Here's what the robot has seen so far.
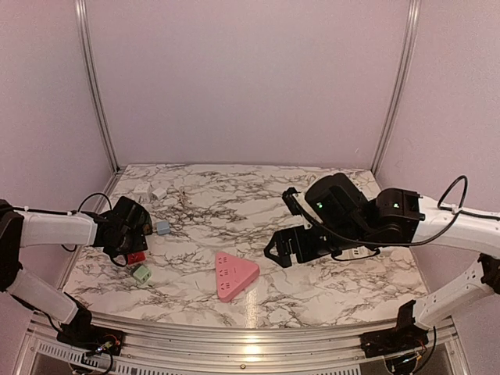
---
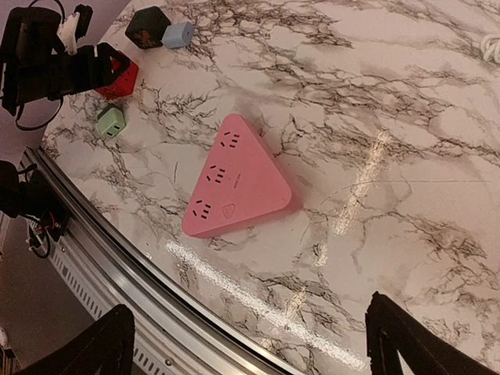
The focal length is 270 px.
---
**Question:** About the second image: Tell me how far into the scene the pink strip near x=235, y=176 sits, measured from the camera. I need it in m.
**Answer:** Roughly 0.283 meters.

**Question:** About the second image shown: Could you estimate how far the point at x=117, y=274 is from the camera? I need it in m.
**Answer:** Roughly 0.356 meters.

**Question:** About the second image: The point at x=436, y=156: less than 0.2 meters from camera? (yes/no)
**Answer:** No.

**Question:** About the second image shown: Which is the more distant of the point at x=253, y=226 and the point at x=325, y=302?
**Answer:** The point at x=253, y=226.

